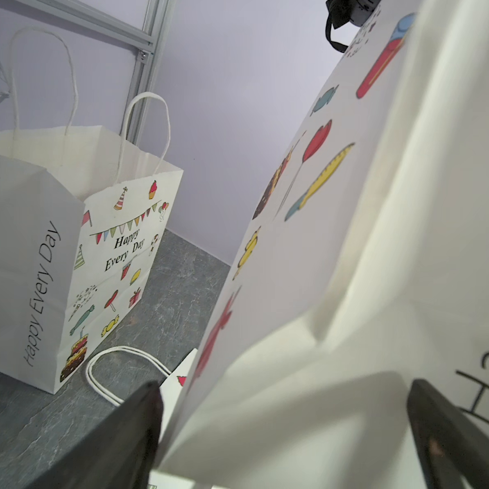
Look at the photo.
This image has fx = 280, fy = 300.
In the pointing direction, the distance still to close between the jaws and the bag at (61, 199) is 19.9 cm.
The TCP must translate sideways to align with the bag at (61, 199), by 21.7 cm left.
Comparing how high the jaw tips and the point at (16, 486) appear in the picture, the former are higher.
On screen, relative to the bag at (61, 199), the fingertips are lower.
